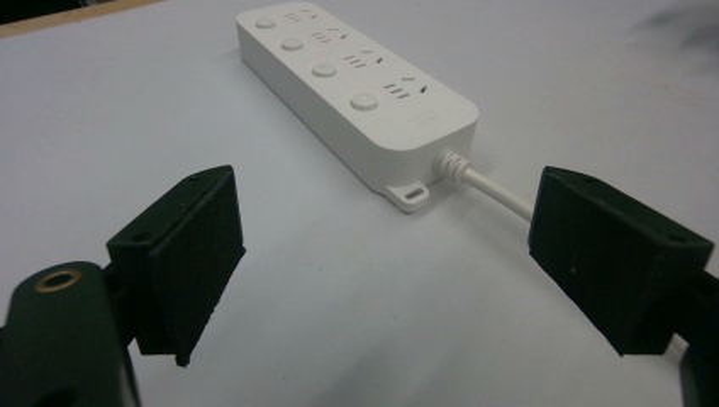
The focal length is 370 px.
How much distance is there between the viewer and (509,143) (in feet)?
0.76

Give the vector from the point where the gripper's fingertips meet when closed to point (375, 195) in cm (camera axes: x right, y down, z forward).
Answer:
(-0.1, -0.6, 8.6)

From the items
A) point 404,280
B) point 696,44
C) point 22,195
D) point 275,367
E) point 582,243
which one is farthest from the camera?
point 696,44

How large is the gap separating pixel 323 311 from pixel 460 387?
2.35 inches

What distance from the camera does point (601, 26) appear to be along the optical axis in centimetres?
36.0

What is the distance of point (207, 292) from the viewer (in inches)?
3.26

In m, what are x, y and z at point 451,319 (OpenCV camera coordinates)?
(0.038, 0.048, 0.151)

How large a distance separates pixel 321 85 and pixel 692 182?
0.719 feet

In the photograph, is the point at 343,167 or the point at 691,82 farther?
the point at 691,82

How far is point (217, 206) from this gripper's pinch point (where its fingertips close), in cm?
5.0

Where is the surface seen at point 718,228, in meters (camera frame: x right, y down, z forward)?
(0.182, 0.012, 0.186)

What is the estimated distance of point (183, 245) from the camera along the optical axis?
0.244ft

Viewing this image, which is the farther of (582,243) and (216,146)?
(216,146)

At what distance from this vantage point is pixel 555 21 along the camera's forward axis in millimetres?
368

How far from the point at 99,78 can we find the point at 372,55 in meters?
0.21

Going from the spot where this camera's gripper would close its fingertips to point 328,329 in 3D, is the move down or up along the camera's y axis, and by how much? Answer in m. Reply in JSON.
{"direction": "down", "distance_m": 0.049}

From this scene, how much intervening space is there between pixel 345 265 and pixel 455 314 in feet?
0.17

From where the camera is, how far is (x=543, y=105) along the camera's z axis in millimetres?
262

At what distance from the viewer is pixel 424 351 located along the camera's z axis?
0.464 feet

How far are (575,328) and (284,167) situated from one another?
0.534ft

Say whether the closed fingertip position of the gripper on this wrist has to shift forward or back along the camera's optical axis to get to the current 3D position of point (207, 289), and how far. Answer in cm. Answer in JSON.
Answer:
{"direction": "back", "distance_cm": 2.9}

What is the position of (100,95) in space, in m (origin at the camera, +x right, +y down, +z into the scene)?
(-0.186, -0.078, 0.262)

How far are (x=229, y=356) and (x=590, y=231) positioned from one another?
128 millimetres

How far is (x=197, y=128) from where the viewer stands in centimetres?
23.6

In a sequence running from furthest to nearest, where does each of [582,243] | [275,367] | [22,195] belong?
[22,195]
[275,367]
[582,243]

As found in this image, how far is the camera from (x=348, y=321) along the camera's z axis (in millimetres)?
150

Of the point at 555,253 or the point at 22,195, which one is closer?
the point at 555,253
